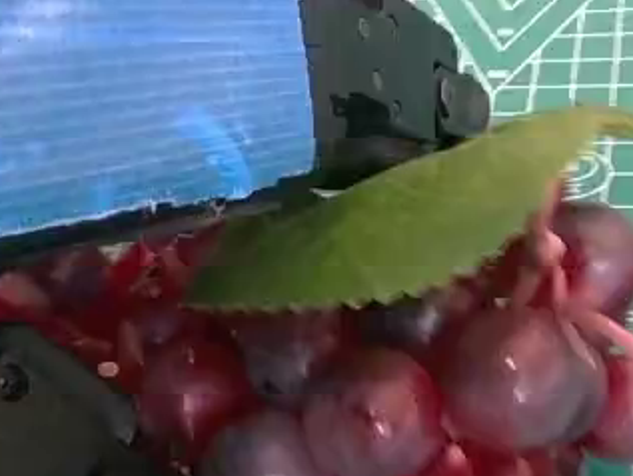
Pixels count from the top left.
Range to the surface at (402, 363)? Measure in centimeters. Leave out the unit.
10.2

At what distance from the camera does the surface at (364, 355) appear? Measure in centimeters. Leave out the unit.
10.4

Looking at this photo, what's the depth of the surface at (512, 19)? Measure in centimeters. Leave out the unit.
22.1

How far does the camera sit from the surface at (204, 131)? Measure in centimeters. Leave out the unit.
7.0

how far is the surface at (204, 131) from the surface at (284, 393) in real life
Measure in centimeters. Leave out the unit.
4.5

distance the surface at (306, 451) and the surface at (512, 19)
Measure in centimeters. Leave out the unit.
16.0

